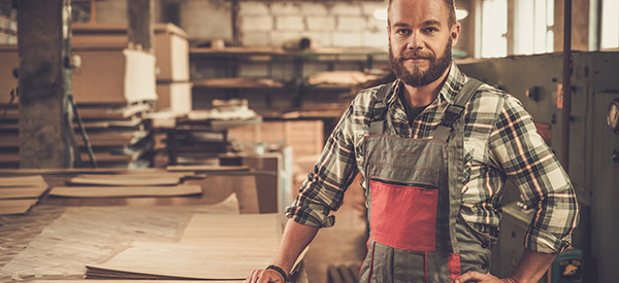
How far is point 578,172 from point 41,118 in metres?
2.88

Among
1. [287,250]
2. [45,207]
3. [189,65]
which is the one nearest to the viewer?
[287,250]

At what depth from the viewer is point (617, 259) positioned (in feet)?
7.24

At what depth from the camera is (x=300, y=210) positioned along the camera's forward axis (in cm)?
146

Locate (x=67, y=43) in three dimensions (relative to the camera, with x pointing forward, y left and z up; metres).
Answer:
(3.45, 1.44, 0.59)

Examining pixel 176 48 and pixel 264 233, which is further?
pixel 176 48

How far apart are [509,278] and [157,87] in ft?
18.8

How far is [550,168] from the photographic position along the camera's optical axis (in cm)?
125

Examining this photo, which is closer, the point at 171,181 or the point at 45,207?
the point at 45,207

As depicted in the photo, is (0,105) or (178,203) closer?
(178,203)

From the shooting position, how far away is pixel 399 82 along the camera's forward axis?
1437 millimetres

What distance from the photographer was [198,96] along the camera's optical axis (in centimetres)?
964

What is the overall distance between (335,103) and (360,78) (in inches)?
25.4

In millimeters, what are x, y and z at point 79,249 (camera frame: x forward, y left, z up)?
(1691, 671, -317)

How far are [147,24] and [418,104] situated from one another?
5141mm

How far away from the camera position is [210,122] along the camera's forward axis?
5.00 m

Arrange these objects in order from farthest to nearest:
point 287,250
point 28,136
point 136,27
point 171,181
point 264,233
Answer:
1. point 136,27
2. point 28,136
3. point 171,181
4. point 264,233
5. point 287,250

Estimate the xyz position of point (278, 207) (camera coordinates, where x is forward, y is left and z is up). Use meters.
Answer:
(3.41, 0.19, -0.39)

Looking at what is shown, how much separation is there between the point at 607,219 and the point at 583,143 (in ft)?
1.09

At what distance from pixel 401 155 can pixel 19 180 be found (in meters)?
1.94

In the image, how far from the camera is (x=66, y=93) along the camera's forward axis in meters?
3.44

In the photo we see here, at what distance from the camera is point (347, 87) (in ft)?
29.5

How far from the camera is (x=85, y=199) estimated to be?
7.76 ft
